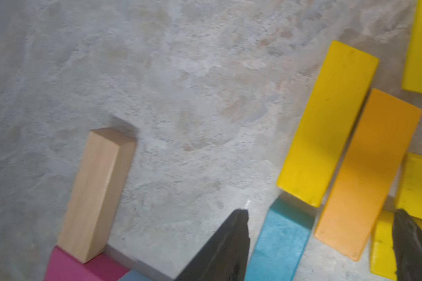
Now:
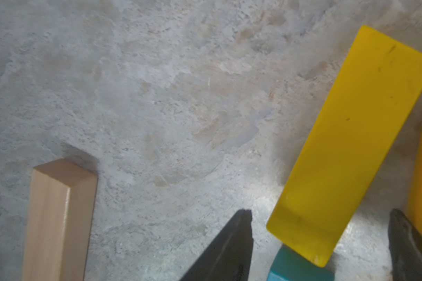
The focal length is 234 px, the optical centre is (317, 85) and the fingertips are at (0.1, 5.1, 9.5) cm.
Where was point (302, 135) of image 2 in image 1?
[298, 114]
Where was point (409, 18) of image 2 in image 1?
[373, 39]
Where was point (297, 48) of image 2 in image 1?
[299, 54]
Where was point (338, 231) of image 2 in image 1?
[326, 181]
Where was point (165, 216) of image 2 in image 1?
[188, 175]
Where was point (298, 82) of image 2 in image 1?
[298, 77]
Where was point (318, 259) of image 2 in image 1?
[313, 201]
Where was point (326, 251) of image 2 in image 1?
[319, 195]
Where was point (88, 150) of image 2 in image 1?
[131, 121]
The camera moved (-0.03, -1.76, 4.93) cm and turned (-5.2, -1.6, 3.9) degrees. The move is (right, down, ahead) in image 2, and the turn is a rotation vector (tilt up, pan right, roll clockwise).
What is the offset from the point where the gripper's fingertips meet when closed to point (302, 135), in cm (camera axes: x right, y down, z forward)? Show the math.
In image 1: (298, 114)
Lens distortion: small
Corrected for the turn = (298, 114) rotated by (5.2, 1.6, -3.9) degrees = (306, 94)
Parallax in y = 94 - 135 = -41 px
Pixels from centre = 94 - 85 = 9 px
Depth = (focal length · move down - pixels from centre · move ahead) / parallax = (234 · (-1.76) - 9 · 4.93) / (-41) = (-411.84 - 44.37) / (-41) = -456.21 / (-41) = 11.1 cm
Right of the camera ≈ -0.7 cm
Down from the camera ≈ 2.2 cm
From the fingertips = (right, down, depth) - fingertips = (-0.7, 2.2, 11.1) - (0.1, 5.1, 9.5) = (-0.8, -2.9, 1.6) cm
Between the fingers? no
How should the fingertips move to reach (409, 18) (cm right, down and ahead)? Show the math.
In image 1: (373, 39)
Lens distortion: small
Corrected for the turn = (373, 39) rotated by (5.2, 1.6, -3.9) degrees = (377, 12)
Parallax in x = 377 - 409 = -32 px
Pixels from centre = 377 - 317 = 60 px
Depth = (focal length · move right - pixels from centre · move ahead) / parallax = (234 · (-0.03) - 60 · 4.93) / (-32) = (-7.02 - 295.8) / (-32) = -302.82 / (-32) = 9.5 cm
Right of the camera ≈ 3.7 cm
Down from the camera ≈ -2.5 cm
From the fingertips = (right, down, depth) - fingertips = (3.7, -2.5, 9.5) - (0.1, 5.1, 9.5) = (3.6, -7.6, 0.0) cm
Between the fingers? no
